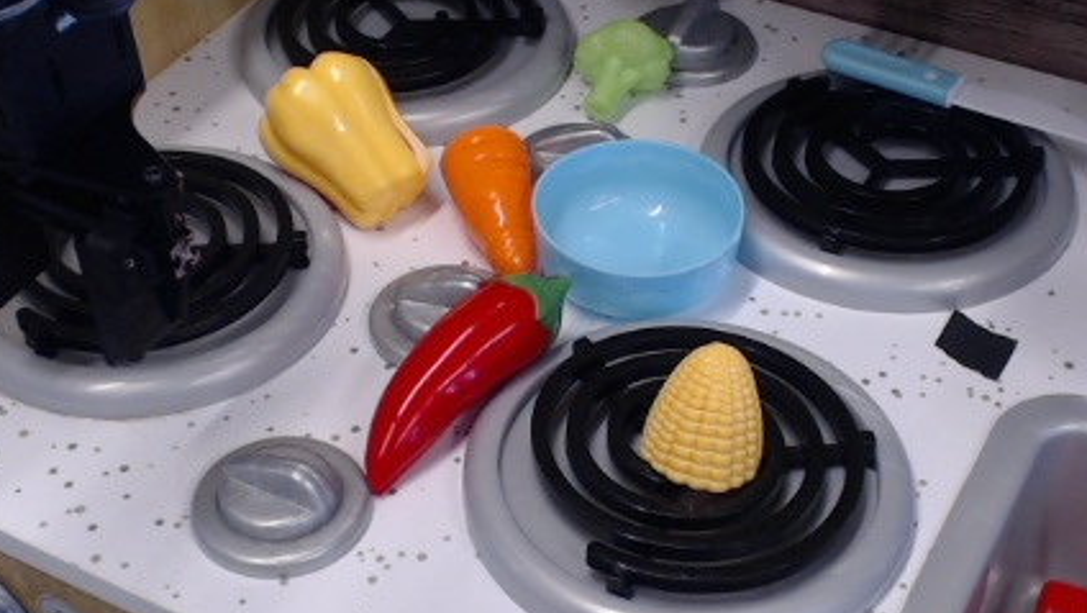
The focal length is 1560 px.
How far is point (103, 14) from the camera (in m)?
0.404
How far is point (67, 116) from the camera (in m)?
0.405
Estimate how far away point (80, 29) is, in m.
0.399
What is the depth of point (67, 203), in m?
0.418
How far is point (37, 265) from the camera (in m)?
0.473
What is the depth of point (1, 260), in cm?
45.8
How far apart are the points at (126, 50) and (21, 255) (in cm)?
8.3
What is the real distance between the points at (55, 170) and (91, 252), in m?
0.023
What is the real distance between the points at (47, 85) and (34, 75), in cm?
0.6
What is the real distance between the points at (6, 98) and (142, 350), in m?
0.079
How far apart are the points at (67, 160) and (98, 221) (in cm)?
1.7
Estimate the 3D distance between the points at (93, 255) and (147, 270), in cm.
1.5
